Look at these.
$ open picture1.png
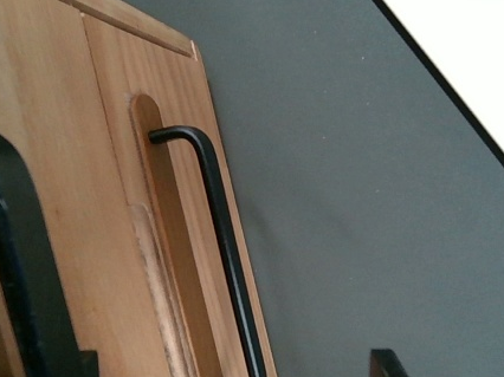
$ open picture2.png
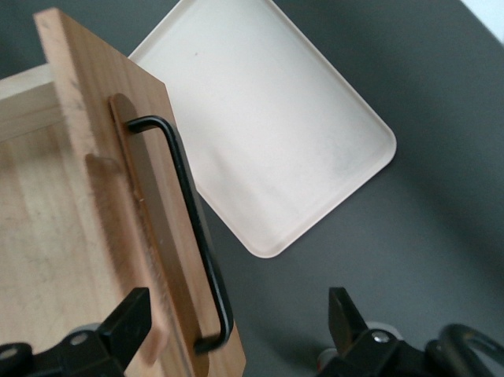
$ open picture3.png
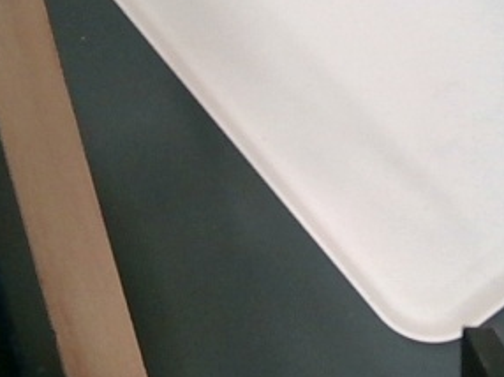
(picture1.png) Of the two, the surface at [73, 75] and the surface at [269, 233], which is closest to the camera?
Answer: The surface at [73, 75].
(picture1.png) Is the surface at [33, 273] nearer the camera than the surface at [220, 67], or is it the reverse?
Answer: The surface at [33, 273].
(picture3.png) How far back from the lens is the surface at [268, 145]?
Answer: 15.0 inches.
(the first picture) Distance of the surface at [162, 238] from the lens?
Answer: 9.6 inches.
